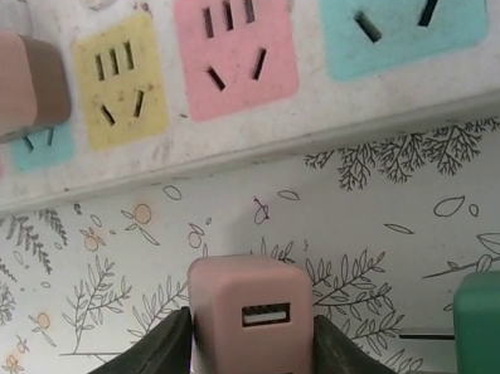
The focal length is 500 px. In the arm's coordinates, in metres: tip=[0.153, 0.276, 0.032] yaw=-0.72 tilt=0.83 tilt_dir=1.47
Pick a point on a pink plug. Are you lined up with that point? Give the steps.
Pink plug: at (255, 359)
Going straight down, the gripper lands at: (248, 326)
Error right in the picture ≈ 0.016 m
Error up in the picture ≈ 0.001 m
Picture right, in the arm's axes = (cos(yaw), sin(yaw)) = (cos(-0.72), sin(-0.72)) = (0.752, -0.659)
Picture up, in the arm's axes = (-sin(yaw), cos(yaw)) = (0.659, 0.752)
Move = error right * picture right + error up * picture up = 0.016 * (0.752, -0.659) + 0.001 * (0.659, 0.752) = (0.013, -0.010) m
Target = tip + move = (0.153, 0.276) + (0.013, -0.010) = (0.166, 0.266) m
Distance to move = sqrt(0.013^2 + (-0.010)^2) = 0.016 m
Lined up (within 0.02 m)? 0.016 < 0.02, so yes
